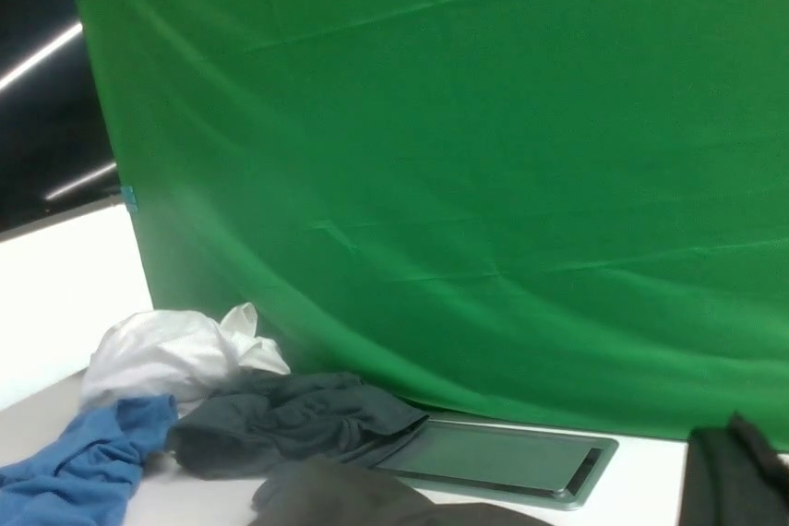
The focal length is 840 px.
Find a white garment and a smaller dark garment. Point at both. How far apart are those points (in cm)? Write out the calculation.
White garment: pixel (167, 352), depth ≈ 91.3 cm
Smaller dark garment: pixel (274, 420), depth ≈ 86.6 cm
Offset in the image plane ≈ 14.3 cm
Depth offset = 91.3 − 86.6 = 4.7 cm
Distance = √(offset in the image plane² + depth offset²) = √(14.3² + 4.7²) = 15.1 cm
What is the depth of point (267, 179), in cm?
93.2
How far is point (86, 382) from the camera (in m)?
0.931
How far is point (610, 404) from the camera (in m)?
0.799
